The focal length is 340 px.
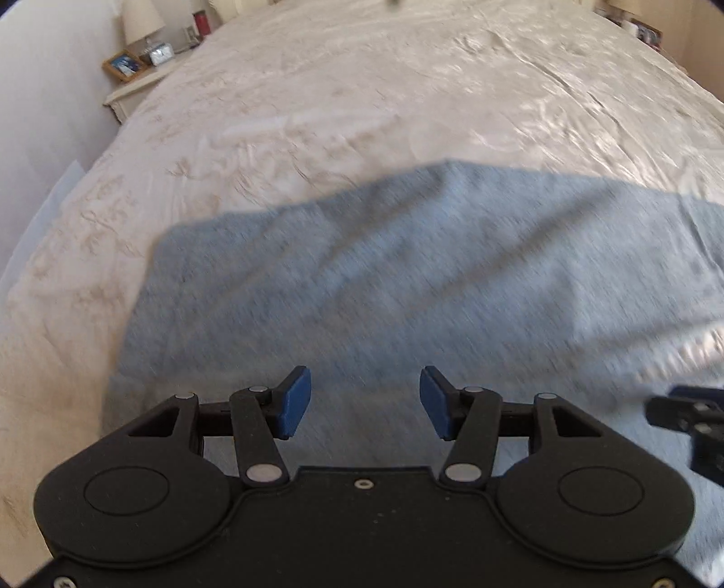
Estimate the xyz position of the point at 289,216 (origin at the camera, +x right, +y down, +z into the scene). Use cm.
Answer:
(-6.8, -7.0, 27.8)

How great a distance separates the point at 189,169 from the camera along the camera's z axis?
1.120 ft

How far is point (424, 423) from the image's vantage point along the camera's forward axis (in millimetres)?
177

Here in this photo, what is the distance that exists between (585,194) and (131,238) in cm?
46.3

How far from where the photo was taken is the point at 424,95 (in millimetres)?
389

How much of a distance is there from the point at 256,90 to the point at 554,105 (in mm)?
458

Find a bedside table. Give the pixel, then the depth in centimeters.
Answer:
(139,92), 102.7 centimeters

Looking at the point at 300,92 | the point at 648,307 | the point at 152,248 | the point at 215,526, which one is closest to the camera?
the point at 215,526

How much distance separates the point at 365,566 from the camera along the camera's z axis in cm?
4.0

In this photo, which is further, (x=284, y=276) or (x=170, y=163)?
(x=170, y=163)

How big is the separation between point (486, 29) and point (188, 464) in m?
0.972

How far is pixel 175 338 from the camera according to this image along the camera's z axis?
22.4cm

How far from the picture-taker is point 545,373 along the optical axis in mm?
182

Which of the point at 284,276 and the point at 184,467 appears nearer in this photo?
the point at 184,467

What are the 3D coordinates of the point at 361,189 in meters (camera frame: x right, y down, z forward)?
(-0.008, -0.096, 0.289)

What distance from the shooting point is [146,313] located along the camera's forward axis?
0.239 meters

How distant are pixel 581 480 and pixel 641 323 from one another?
0.228 m

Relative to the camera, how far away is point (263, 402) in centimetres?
9.8
